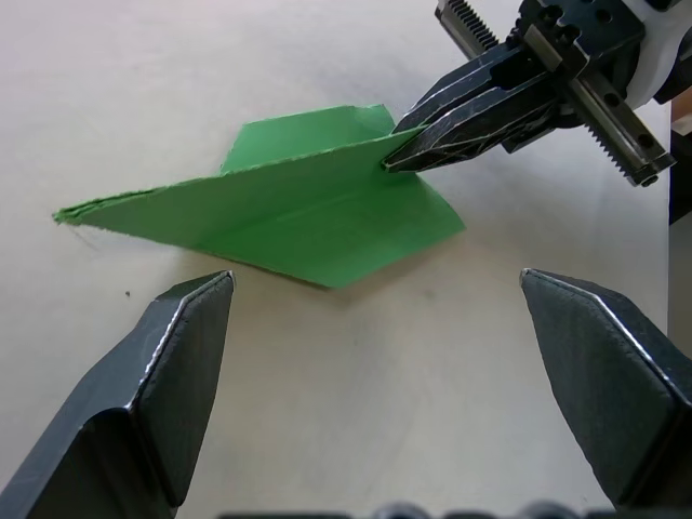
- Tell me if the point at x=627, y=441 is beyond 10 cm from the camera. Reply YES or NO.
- NO.
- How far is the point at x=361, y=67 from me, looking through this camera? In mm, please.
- Depth: 223 mm.
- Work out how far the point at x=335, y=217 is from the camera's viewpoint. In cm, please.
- The depth is 16.9 cm.
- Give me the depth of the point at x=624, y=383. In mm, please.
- Its depth is about 66 mm.
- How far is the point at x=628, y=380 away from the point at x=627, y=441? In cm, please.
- Just about 1.0 cm.
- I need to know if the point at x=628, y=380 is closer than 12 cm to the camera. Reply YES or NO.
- YES.
